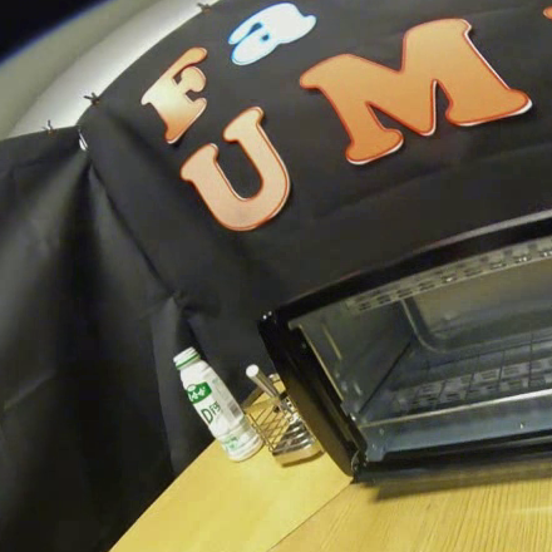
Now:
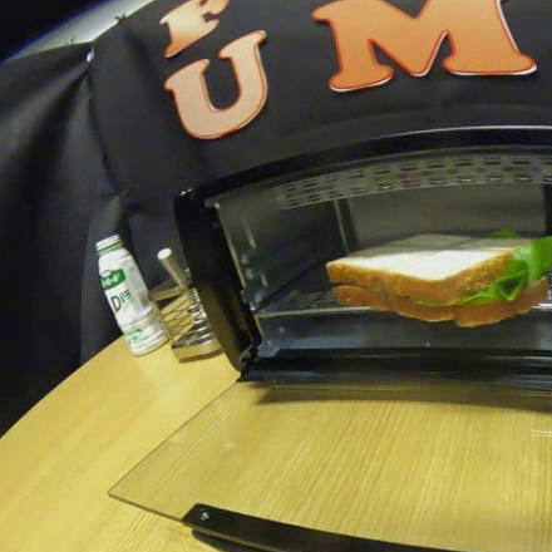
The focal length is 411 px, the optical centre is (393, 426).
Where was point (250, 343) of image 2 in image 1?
[357, 450]
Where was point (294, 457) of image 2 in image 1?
[424, 549]
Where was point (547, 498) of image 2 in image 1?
out of view
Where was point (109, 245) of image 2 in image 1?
[187, 359]
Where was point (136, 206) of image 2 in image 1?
[192, 306]
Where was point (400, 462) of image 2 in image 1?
[523, 541]
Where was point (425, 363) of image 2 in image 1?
[526, 444]
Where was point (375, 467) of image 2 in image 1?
[502, 549]
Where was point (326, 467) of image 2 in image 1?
out of view
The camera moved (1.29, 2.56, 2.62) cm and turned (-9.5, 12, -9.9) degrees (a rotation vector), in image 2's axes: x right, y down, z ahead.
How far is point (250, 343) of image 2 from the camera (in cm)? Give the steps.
In image 1: (357, 450)
Lens distortion: too large to triangulate
Depth ≈ 29.0 cm
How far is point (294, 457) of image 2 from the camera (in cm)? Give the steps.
In image 1: (424, 549)
Lens distortion: too large to triangulate
Depth ≈ 24.6 cm
